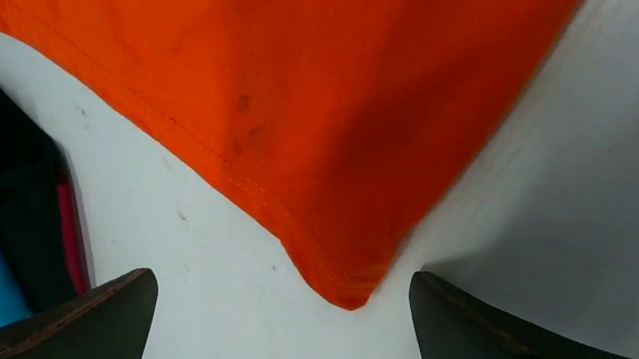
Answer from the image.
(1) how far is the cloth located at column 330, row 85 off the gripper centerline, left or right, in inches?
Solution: Right: 0.6 inches
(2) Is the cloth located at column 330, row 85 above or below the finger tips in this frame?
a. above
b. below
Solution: a
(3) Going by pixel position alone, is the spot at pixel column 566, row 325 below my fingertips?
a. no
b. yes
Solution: b
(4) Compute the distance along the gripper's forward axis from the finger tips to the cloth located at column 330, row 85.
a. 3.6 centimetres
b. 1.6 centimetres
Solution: a
